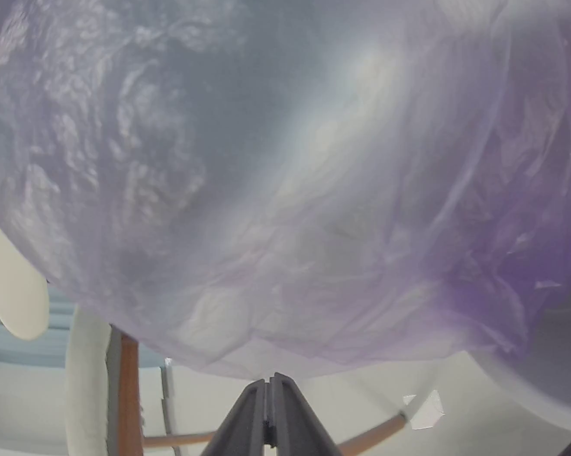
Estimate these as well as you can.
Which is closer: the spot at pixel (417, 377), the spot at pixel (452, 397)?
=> the spot at pixel (452, 397)
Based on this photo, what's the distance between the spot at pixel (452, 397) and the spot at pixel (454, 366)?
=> 4.9 cm
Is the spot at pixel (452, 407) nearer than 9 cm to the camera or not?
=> no
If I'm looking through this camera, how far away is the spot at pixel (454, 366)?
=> 24.4 cm
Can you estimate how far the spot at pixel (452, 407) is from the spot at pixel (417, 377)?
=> 7.6 cm
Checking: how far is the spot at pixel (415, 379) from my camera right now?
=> 28.4 cm
